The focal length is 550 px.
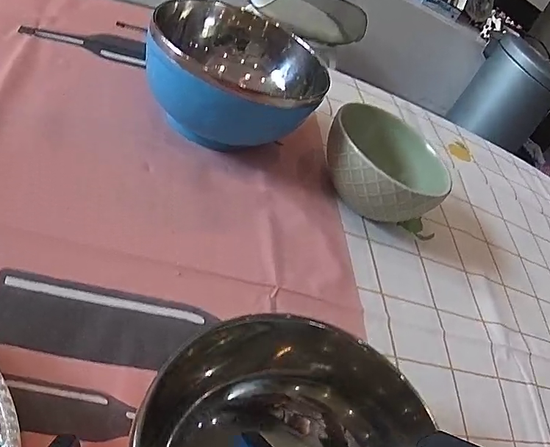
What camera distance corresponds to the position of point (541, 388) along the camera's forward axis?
0.38 m

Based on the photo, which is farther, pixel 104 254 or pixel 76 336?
pixel 104 254

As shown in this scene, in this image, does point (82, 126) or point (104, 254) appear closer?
point (104, 254)

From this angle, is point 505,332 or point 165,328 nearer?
point 165,328

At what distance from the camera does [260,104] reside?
1.054 feet

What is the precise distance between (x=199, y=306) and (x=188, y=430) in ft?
0.37

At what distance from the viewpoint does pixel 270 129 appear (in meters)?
0.35

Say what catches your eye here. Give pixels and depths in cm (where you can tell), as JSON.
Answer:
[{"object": "grey bin", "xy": [511, 81], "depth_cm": 143.2}, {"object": "blue steel-lined bowl", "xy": [231, 111], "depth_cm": 32.6}, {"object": "green bowl", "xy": [386, 170]}, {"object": "pink mat", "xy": [84, 192], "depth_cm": 29.6}, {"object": "chair", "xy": [312, 15], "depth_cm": 126.7}]

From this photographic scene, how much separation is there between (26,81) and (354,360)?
28.6 cm

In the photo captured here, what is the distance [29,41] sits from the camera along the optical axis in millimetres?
378

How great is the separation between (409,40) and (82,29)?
1.32 m

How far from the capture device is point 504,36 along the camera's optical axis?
4.829 ft

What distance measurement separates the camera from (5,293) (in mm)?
231

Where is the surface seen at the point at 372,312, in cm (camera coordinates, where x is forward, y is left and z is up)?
(33.6, -6.2, -5.4)

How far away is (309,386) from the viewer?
20.2 centimetres

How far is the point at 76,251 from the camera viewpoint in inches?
10.49

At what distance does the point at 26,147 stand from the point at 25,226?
0.06 metres

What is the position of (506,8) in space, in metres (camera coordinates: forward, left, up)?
(1.726, -0.847, 0.776)
